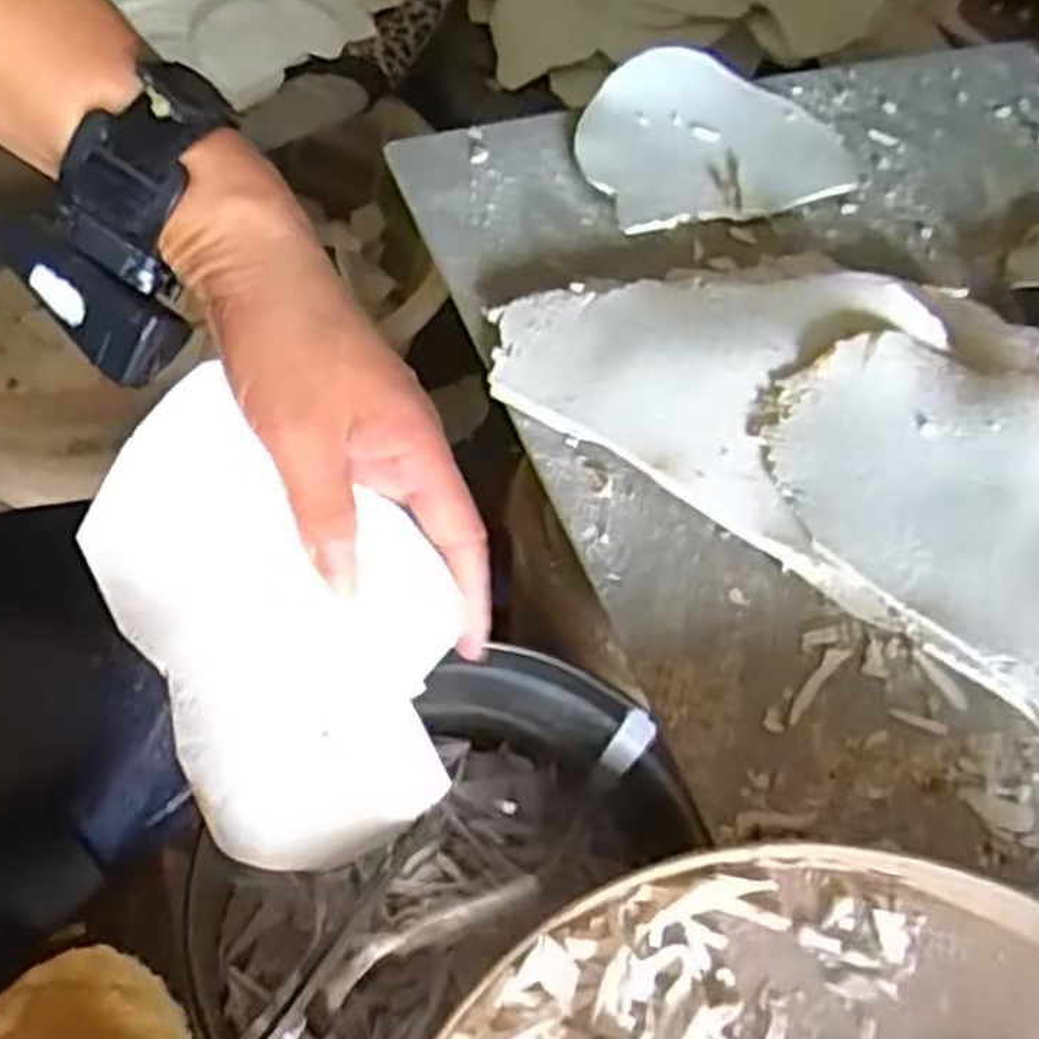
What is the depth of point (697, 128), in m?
0.56
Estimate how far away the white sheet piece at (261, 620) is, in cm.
32.9
